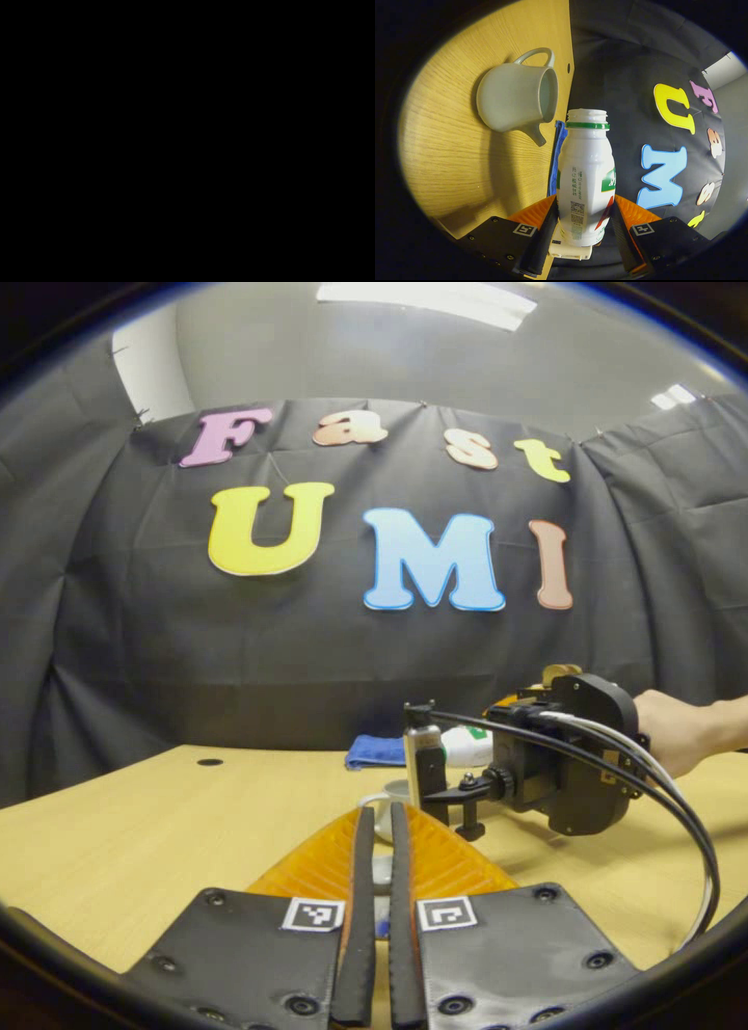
For point (540, 82) and point (610, 56), whose distance to the camera is larger?
Answer:
Point (610, 56)
What depth would a depth sensor at the camera report for the pale teapot @ (516, 97)?
Answer:
Approximately 8.8 centimeters
Is it point (541, 172) or point (491, 98) that's closer to the camera?
Answer:
Point (491, 98)
camera distance: point (657, 135) less than point (549, 71)? Return a boolean.
Answer:
False
Estimate depth: point (516, 206).
Answer:
Approximately 19.0 centimeters
